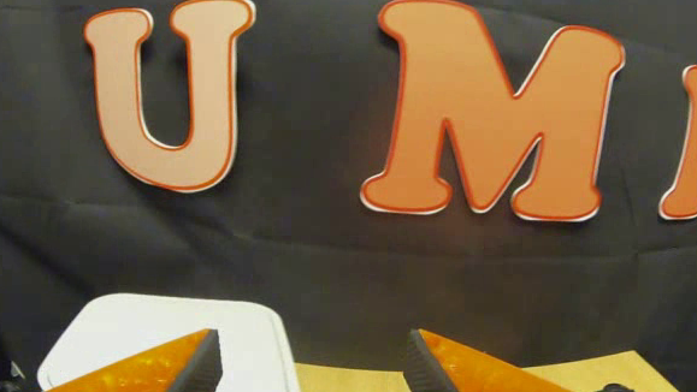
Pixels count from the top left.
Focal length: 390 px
From where this photo was taken, how far away is the surface at (178,19)?
=> 40.4 cm
Depth to the surface at (478,251), please.
=> 48.9 cm
Distance of the surface at (164,363) from the lens?
=> 11.2 cm
Could you estimate how far the surface at (495,5) is from the camera?
=> 38.6 cm
I want to know how far the surface at (478,251) is from the surface at (426,244).
=> 7.4 cm
Which sits in front relative to the camera, the surface at (272,4) or the surface at (426,244)?
=> the surface at (272,4)
